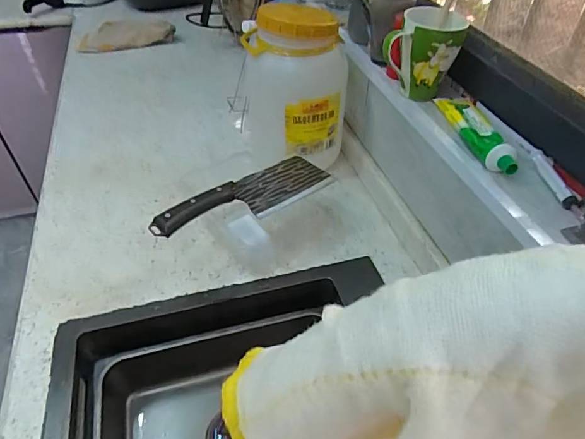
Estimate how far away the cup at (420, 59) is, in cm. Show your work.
Edge pixels: (456, 12), (408, 98)
True span: about 14.7 cm
Span in pixels = sqrt((456 - 408)^2 + (98 - 12)^2) = 98 px
Focal length: about 420 px
Depth = focal length * true span / span in pixels = 420 * 14.7 / 98 = 63.0 cm
